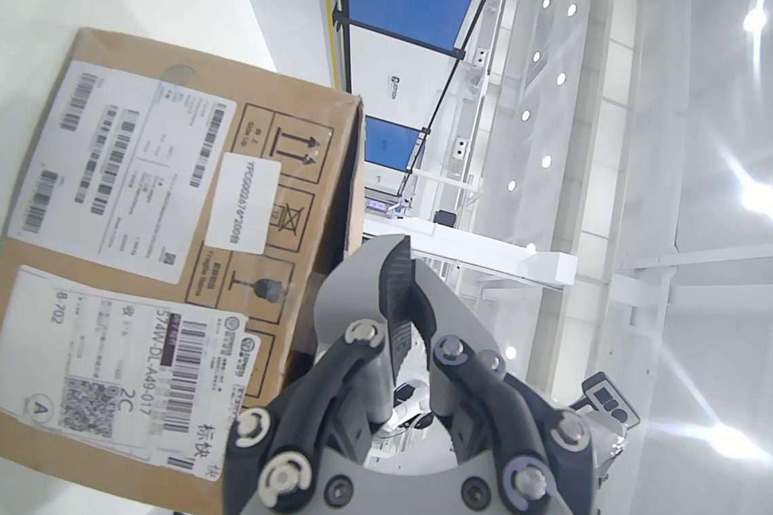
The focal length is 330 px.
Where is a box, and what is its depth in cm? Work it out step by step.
Location: (189, 196)
Edge pixels: (108, 492), (231, 61)
Size in pixels = √((231 − 108)² + (492 − 61)²) = 448 px
Physical size ≈ 22.3 cm
Distance from the camera = focal length × physical size ÷ size in pixels = 330 × 22.3 ÷ 448 = 16.4 cm
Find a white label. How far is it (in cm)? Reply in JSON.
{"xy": [119, 173], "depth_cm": 15.3}
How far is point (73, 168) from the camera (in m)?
0.15
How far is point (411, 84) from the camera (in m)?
3.22
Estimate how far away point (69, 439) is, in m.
0.14
